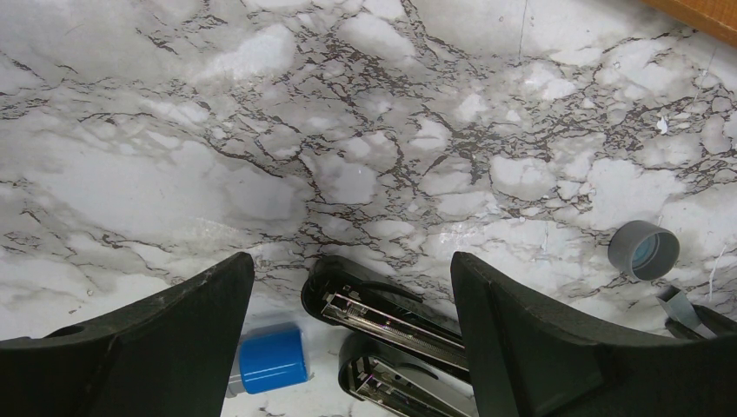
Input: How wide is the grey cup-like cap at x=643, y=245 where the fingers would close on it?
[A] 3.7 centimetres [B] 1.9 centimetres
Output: [A] 3.7 centimetres
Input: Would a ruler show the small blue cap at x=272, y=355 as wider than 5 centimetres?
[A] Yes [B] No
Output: [B] No
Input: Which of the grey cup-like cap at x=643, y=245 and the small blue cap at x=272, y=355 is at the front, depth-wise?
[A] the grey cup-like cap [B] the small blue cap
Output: [B] the small blue cap
